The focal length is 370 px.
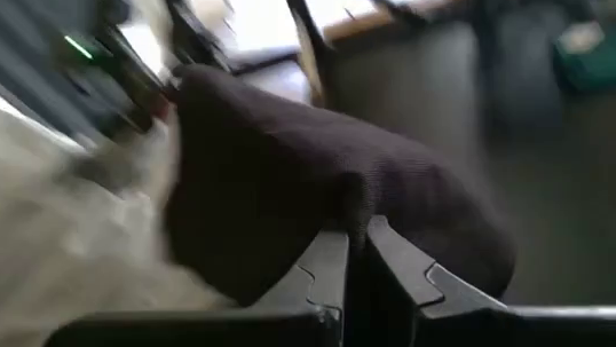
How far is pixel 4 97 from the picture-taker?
202.5 centimetres

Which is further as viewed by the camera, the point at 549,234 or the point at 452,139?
the point at 452,139

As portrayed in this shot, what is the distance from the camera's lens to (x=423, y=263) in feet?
0.240

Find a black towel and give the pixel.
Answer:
(326, 210)

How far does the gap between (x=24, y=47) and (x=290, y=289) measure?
2.592m

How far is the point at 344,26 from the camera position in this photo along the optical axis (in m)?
0.816

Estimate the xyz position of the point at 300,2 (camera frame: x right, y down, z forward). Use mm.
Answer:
(-14, -336, 731)

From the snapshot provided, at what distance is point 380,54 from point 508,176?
39.0 centimetres

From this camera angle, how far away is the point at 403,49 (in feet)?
2.357

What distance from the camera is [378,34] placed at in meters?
0.772

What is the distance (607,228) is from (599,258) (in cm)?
3.8

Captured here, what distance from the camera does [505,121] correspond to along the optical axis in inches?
20.14

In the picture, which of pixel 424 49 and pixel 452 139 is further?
pixel 424 49

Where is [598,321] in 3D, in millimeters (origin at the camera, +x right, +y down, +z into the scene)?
(28, 14, 34)

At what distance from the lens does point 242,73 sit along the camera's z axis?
86.8cm

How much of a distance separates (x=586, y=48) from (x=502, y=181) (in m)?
0.261

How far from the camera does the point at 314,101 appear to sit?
0.712 metres

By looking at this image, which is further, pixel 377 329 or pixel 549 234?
pixel 549 234
